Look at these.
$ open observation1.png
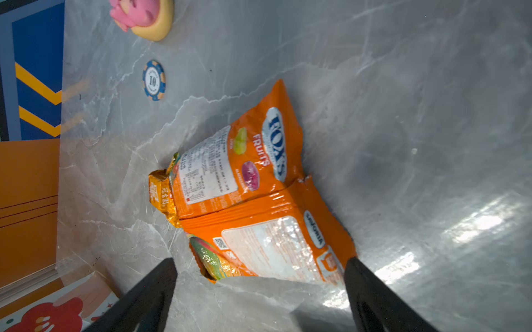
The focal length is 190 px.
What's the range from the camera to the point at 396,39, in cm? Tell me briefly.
From the lens, the point at 396,39 is about 10.4cm away.
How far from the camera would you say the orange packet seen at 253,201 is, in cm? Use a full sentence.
The orange packet seen at 253,201 is at a depth of 12.7cm.
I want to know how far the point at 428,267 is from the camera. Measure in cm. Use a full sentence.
As far as I can tell, the point at 428,267 is 11.8cm from the camera.
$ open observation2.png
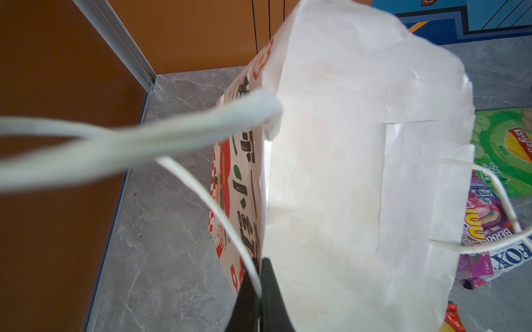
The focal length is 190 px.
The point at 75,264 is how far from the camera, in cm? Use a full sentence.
The point at 75,264 has a depth from the camera of 33.7cm.
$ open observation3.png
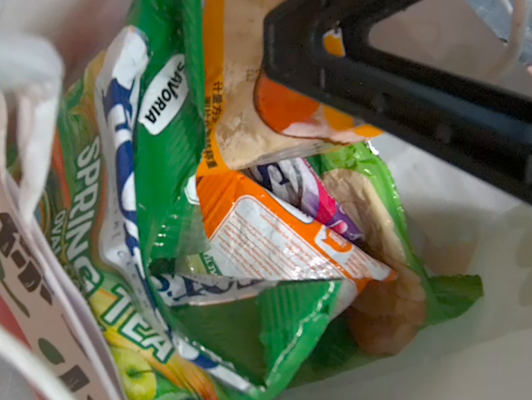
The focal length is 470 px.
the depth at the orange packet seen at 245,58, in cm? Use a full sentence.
The z-distance from the camera to the orange packet seen at 245,58 is 15.4cm.
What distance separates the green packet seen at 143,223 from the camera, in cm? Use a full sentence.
As far as I can tell, the green packet seen at 143,223 is 14.2cm from the camera.
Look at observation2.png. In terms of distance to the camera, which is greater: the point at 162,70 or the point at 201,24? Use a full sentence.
When the point at 162,70 and the point at 201,24 are compared by camera distance, the farther is the point at 162,70.
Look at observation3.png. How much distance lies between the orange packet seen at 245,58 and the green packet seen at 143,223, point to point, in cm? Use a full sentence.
The distance of the orange packet seen at 245,58 from the green packet seen at 143,223 is about 5.9cm.
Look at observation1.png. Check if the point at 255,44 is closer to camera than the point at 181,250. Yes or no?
Yes.
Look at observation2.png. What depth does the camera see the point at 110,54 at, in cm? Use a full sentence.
In camera coordinates, the point at 110,54 has a depth of 45.5cm.
